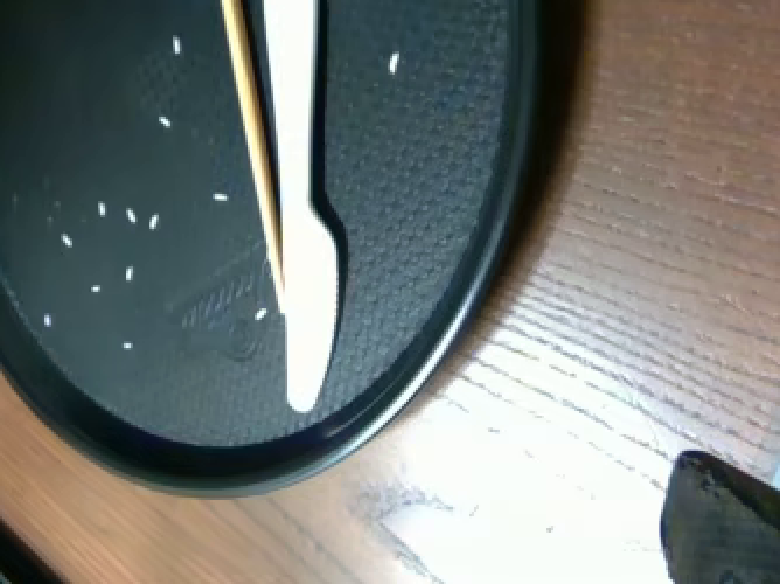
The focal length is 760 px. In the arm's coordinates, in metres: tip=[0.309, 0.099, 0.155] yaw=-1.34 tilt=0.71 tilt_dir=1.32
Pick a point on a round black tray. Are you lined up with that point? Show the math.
Round black tray: pixel (80, 131)
Where the gripper would land, going straight down: (619, 311)
Gap right in the image ≈ -0.250 m
Gap up in the image ≈ 0.057 m
Image right, in the arm's axes = (cos(yaw), sin(yaw)) = (cos(-1.34), sin(-1.34)) = (0.229, -0.973)
Image up, in the arm's axes = (-sin(yaw), cos(yaw)) = (0.973, 0.229)
Move = gap right * image right + gap up * image up = -0.250 * (0.229, -0.973) + 0.057 * (0.973, 0.229) = (-0.002, 0.256) m
Target = tip + move = (0.309, 0.099) + (-0.002, 0.256) = (0.307, 0.355) m
Distance to move = sqrt((-0.002)^2 + 0.256^2) = 0.256 m
Lined up (within 0.02 m)? 0.256 >= 0.02, so no
